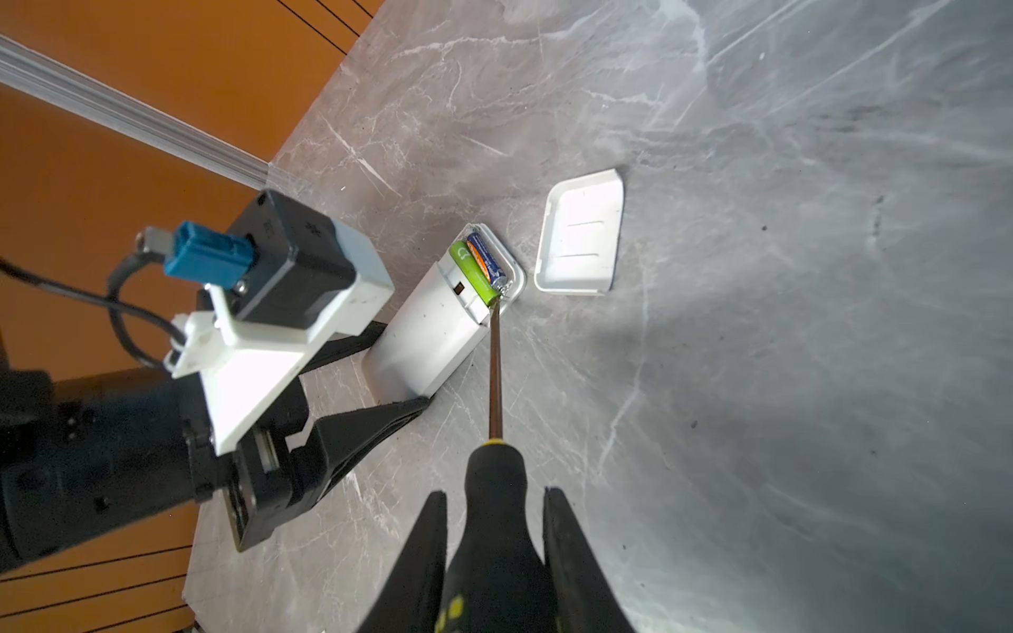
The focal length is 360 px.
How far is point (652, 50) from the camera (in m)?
0.178
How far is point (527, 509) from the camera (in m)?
0.169
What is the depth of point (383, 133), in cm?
37.9
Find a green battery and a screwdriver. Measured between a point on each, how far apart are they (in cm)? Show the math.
Green battery: at (459, 251), depth ≈ 21.0 cm
Screwdriver: at (497, 583), depth ≈ 6.6 cm
Difference across the image ≈ 8.1 cm
Depth difference = 21.0 − 6.6 = 14.4 cm
Total distance = √(difference across the image² + depth difference²) = √(8.1² + 14.4²) = 16.5 cm
